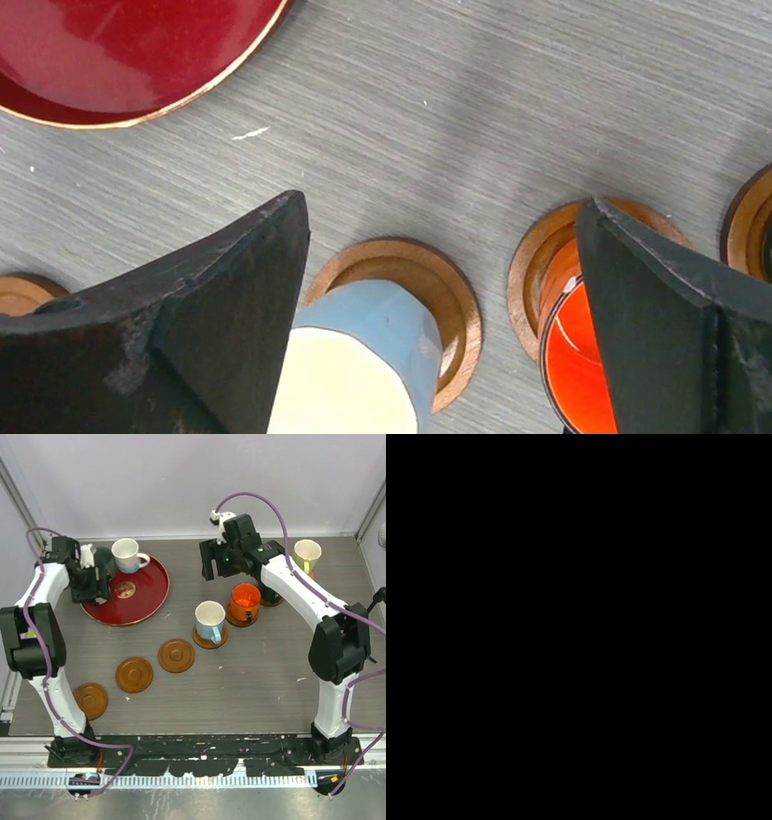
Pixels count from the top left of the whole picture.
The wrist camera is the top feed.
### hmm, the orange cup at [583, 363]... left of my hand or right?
right

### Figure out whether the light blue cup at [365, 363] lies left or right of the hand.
left

